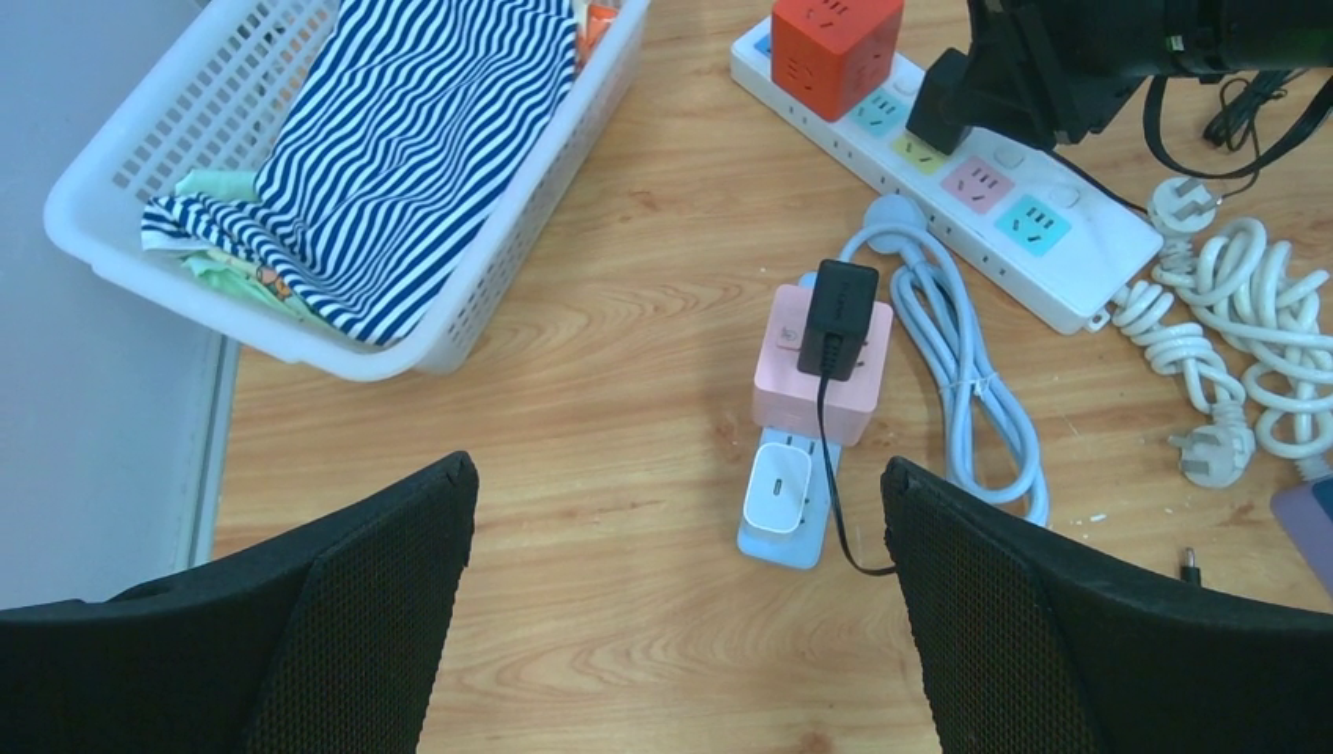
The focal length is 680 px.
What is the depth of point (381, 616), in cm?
10.4
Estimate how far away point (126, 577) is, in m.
0.422
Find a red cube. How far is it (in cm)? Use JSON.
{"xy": [835, 35], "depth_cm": 39.8}
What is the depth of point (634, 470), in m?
0.406
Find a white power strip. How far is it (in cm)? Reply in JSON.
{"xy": [1047, 236], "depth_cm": 40.3}
